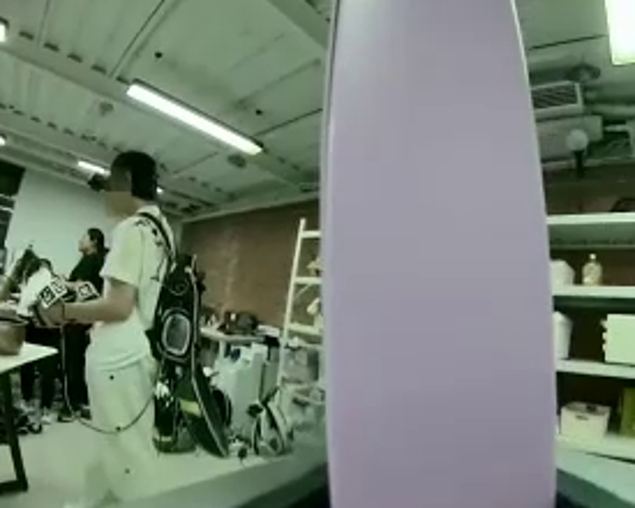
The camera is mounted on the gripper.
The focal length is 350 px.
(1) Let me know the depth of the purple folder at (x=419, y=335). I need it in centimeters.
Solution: around 5.6 centimeters
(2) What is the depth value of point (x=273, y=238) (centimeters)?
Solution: around 508.2 centimeters
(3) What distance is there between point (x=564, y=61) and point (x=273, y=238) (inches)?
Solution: around 162.1 inches
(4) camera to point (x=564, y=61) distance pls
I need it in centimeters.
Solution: around 175.8 centimeters
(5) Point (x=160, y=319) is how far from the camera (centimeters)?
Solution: around 137.6 centimeters
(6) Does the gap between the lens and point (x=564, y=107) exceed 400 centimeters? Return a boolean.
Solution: false
